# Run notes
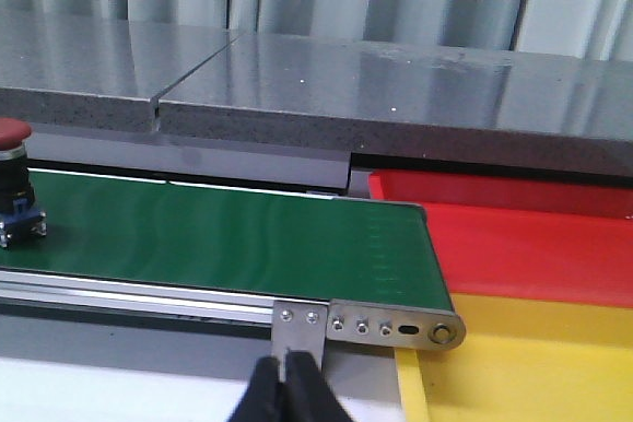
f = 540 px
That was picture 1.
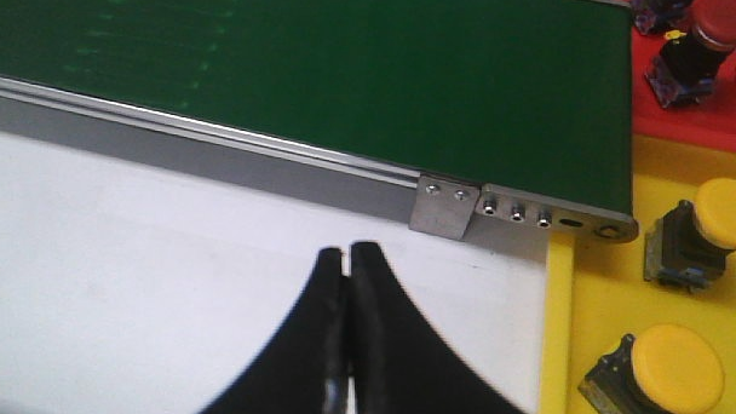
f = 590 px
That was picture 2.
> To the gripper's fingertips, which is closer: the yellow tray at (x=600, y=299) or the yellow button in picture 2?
yellow button
